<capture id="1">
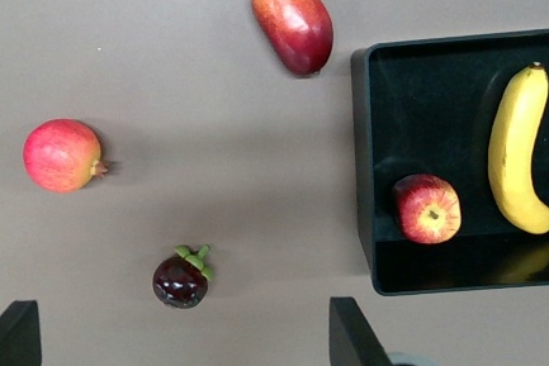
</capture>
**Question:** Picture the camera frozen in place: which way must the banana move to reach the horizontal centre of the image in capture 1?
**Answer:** left

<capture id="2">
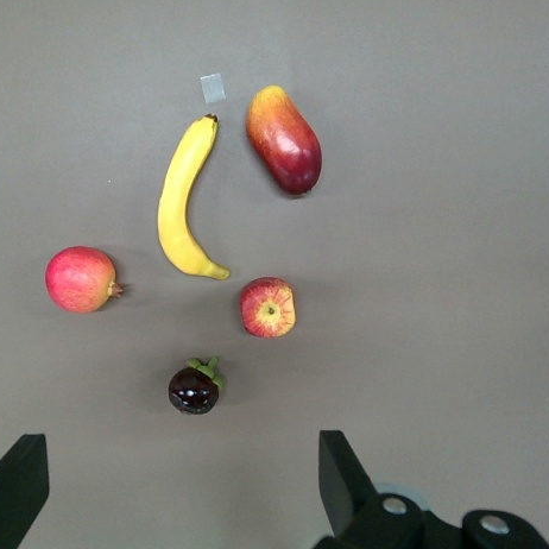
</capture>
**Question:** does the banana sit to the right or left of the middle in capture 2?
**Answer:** left

